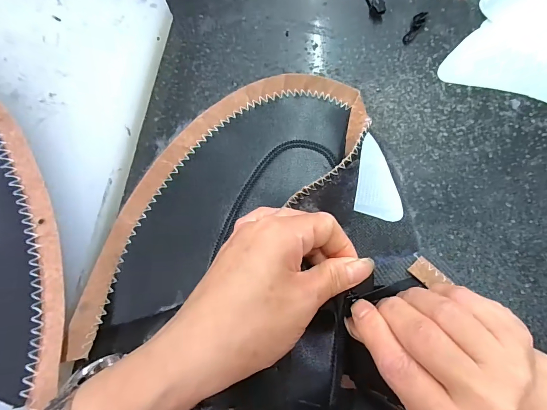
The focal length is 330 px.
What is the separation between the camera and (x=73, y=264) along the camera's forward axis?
20.6cm

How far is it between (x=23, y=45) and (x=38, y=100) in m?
0.039

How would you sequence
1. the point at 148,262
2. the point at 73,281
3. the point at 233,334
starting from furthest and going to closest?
the point at 148,262, the point at 73,281, the point at 233,334

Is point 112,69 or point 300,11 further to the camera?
point 300,11

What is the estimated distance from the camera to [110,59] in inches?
9.25

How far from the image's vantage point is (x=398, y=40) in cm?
27.0

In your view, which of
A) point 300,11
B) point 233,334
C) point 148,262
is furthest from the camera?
point 300,11

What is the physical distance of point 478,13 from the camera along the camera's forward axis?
0.274 meters

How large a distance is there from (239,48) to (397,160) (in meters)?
0.153

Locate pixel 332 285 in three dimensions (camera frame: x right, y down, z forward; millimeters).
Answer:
(33, 43, 176)

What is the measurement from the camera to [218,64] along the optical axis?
0.862ft

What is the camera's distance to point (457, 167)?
25.3 cm

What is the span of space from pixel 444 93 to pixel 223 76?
0.594ft

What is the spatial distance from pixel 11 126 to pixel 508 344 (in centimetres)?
29.4

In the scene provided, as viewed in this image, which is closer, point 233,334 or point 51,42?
point 233,334

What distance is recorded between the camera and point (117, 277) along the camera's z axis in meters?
0.221

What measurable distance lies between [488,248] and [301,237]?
0.173 m

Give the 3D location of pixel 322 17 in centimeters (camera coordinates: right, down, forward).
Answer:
(4.1, -15.6, 27.2)

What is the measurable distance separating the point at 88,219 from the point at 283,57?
0.599 feet

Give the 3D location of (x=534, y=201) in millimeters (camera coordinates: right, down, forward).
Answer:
(213, -3, 249)

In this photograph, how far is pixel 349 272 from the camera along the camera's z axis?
0.183 meters

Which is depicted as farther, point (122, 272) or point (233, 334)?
point (122, 272)

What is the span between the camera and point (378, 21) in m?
0.271
